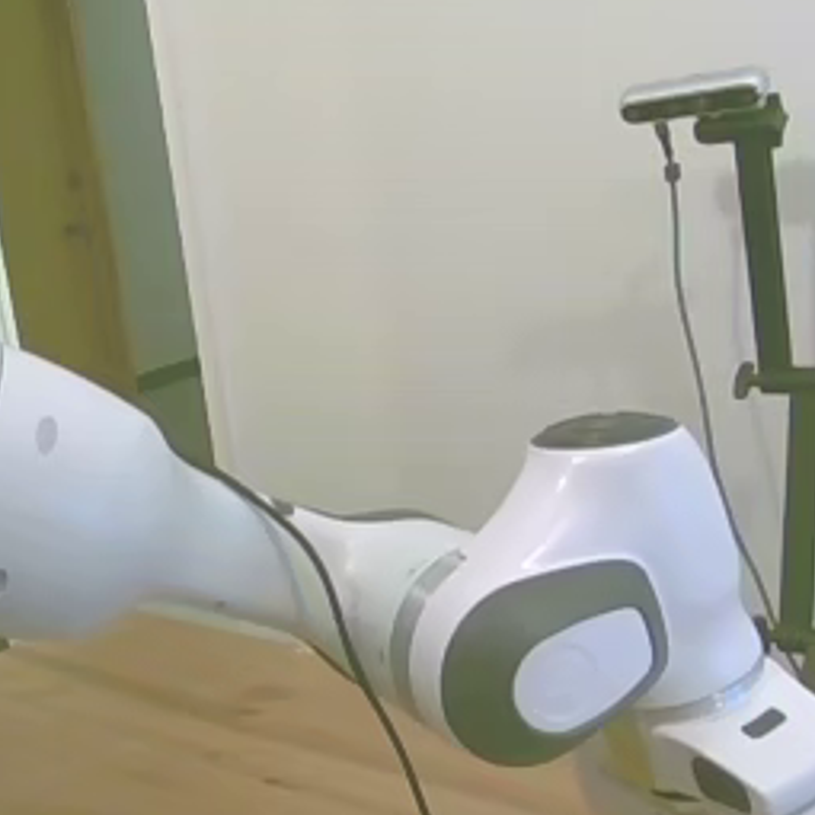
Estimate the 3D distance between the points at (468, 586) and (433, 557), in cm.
4.3
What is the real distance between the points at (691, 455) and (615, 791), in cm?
22.1
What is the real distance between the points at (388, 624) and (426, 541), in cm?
4.9
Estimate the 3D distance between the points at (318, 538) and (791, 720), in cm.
23.2
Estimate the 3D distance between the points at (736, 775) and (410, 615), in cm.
15.9
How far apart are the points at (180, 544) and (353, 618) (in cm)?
9.7
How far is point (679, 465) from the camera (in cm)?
56.1
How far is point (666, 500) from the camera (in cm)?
55.7
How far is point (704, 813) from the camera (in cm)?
62.2
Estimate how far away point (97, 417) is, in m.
0.452
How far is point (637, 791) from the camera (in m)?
0.671
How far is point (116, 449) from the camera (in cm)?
45.1
